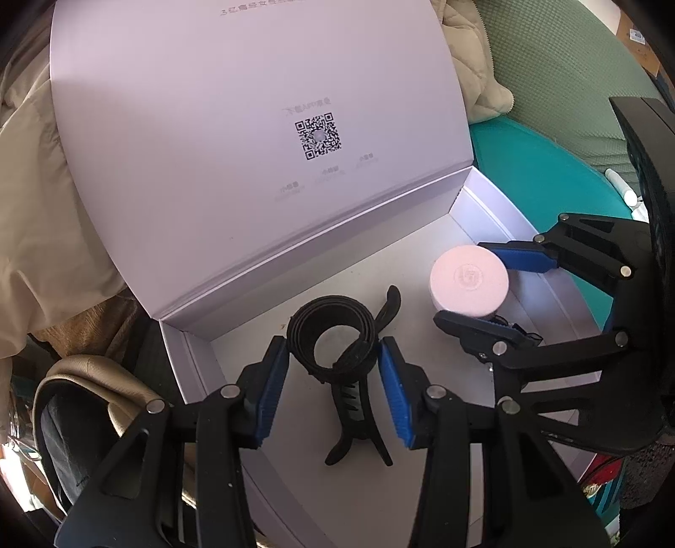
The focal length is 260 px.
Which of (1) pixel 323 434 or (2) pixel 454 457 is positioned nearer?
(2) pixel 454 457

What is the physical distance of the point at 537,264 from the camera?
139 millimetres

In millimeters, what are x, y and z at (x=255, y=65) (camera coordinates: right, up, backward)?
(-39, 102, -94)

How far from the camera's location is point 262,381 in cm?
8.4

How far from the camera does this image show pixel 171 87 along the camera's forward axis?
81 mm

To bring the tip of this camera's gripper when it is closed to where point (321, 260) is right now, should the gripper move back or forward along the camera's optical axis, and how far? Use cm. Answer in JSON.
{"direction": "forward", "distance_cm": 4.6}

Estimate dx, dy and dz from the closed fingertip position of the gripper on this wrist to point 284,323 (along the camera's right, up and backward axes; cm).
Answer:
(-3.7, -0.3, -6.0)

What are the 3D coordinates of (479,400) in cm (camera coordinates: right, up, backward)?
(11.3, -9.9, -16.0)

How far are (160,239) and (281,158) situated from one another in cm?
7.5

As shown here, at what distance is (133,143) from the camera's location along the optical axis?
8.5 cm

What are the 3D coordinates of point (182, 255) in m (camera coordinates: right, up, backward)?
(-0.079, 0.009, -0.119)

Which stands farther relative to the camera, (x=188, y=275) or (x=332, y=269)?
(x=332, y=269)

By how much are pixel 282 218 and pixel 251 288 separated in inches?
1.98

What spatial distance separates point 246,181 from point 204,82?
0.190 ft

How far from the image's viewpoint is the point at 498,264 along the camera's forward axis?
0.521 ft

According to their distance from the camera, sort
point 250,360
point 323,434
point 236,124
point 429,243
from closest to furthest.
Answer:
point 236,124
point 323,434
point 250,360
point 429,243

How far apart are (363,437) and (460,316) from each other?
0.100 m

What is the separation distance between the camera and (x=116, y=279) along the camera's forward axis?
110 millimetres

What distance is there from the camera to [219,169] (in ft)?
0.363

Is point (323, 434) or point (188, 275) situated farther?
point (323, 434)

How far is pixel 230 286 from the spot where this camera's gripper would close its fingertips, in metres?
0.066

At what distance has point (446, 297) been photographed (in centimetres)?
16.0

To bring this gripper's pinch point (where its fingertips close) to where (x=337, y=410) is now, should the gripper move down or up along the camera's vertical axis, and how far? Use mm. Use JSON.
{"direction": "down", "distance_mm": 55}

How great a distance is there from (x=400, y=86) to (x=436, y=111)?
0.116 feet

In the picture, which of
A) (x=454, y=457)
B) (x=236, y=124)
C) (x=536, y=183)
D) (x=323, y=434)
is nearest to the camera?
(x=454, y=457)

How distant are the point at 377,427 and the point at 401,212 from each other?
152mm

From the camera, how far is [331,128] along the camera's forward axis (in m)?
0.125
